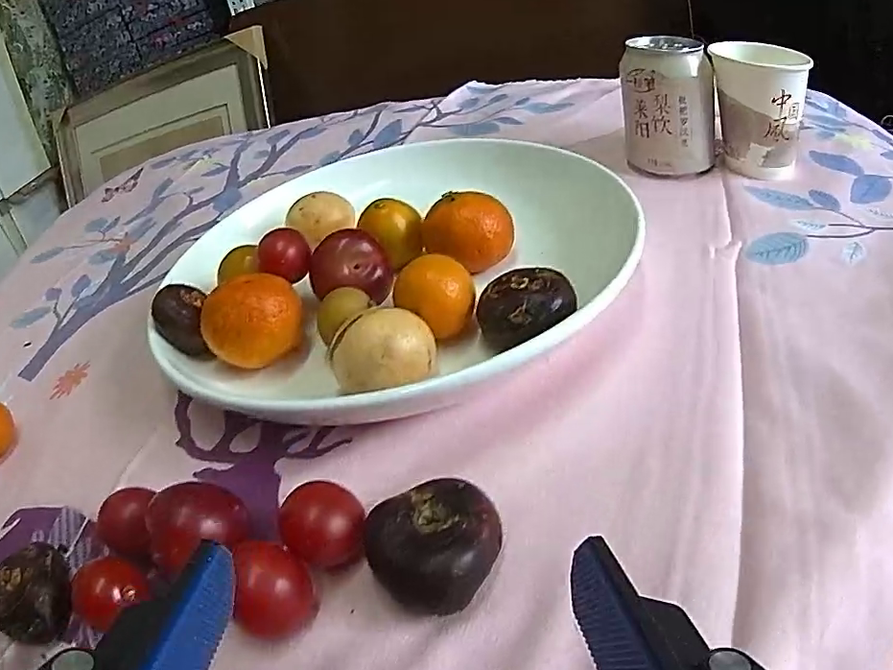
the red tomato @ (317, 518) grip opening: 3 centimeters
Euclidean distance the red tomato @ (317, 518) to the pale round fruit @ (382, 349): 7 centimeters
depth of the pale round fruit @ (382, 349): 22 centimeters
